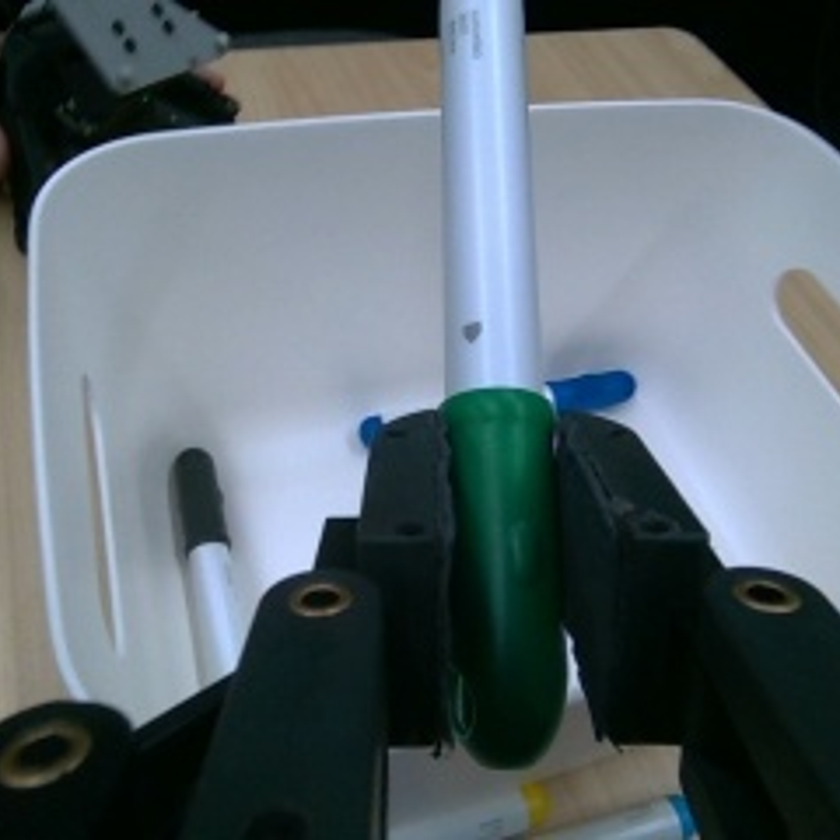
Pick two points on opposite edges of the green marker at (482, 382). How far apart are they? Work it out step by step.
Actual size ~ 1.3 cm
Endpoints: (448, 384), (539, 381)
Size in pixels = sqrt((539 - 448)**2 + (384 - 381)**2) = 91 px
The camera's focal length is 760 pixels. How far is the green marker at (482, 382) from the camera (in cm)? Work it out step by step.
Depth = focal length * actual size / size in pixels = 760 * 1.3 / 91 = 10.9 cm
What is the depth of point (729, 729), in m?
0.068
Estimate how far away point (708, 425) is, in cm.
33.8
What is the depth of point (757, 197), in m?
0.287
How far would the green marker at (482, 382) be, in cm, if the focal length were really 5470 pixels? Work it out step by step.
Depth = focal length * actual size / size in pixels = 5470 * 1.3 / 91 = 78.1 cm
